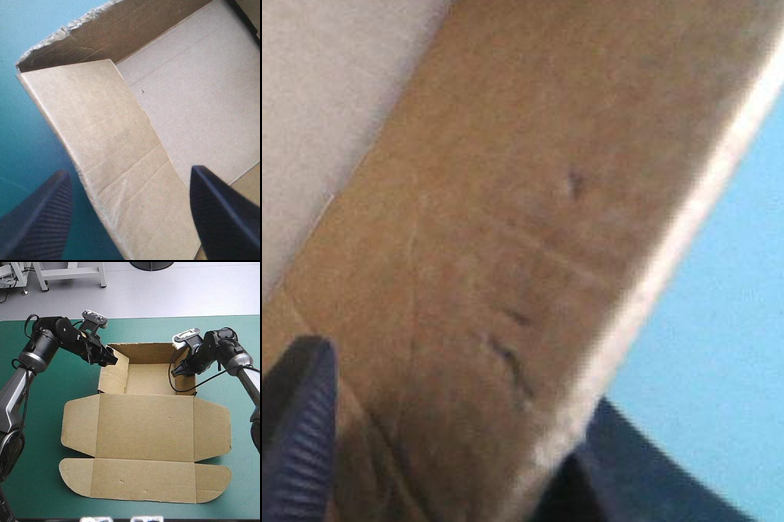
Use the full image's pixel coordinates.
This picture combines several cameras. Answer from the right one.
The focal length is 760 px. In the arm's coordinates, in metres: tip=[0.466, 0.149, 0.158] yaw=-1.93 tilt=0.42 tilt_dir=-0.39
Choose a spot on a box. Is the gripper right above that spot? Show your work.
Box: pixel (574, 166)
Spot straight below the gripper: (425, 392)
Offset right in the picture ≈ 0.020 m
Offset up in the picture ≈ 0.035 m
Picture right, in the arm's axes = (cos(yaw), sin(yaw)) = (cos(-1.93), sin(-1.93)) = (-0.352, -0.936)
Picture up, in the arm's axes = (-sin(yaw), cos(yaw)) = (0.936, -0.352)
Move = offset right × picture right + offset up × picture up = 0.020 × (-0.352, -0.936) + 0.035 × (0.936, -0.352) = (0.026, -0.031) m
New position = tip + move = (0.466, 0.149) + (0.026, -0.031) = (0.492, 0.118) m
Distance to move = √(0.026² + (-0.031)²) = 0.040 m
Lined up (within 0.02 m)? 0.040 ≥ 0.02, so no
